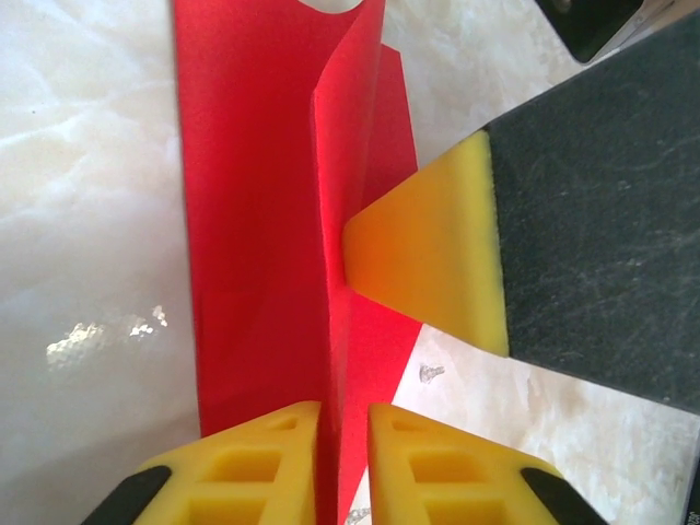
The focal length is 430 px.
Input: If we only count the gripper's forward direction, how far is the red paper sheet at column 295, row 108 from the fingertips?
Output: 7cm more.
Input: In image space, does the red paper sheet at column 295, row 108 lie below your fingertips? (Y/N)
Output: N.
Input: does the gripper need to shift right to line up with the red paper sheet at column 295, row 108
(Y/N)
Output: N
